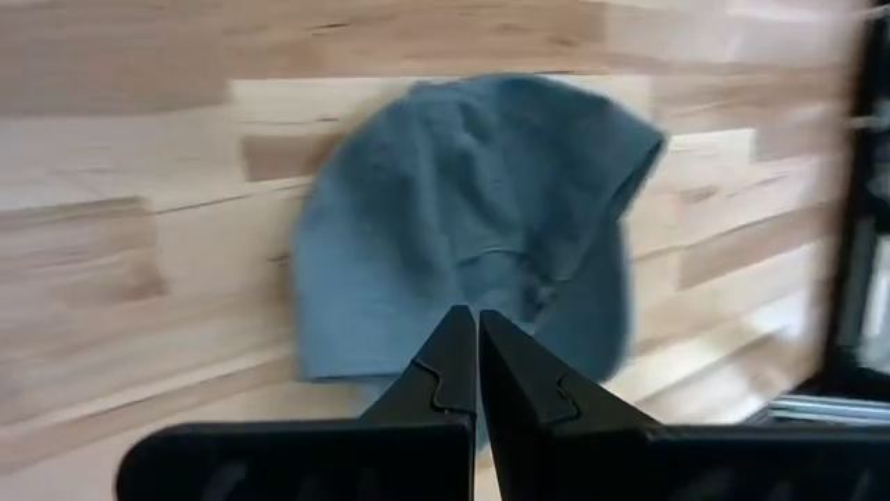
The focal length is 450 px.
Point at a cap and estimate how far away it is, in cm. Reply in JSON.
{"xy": [473, 221], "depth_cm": 25.9}
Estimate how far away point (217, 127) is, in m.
0.19
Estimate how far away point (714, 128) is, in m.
0.38
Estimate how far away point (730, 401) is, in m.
0.49
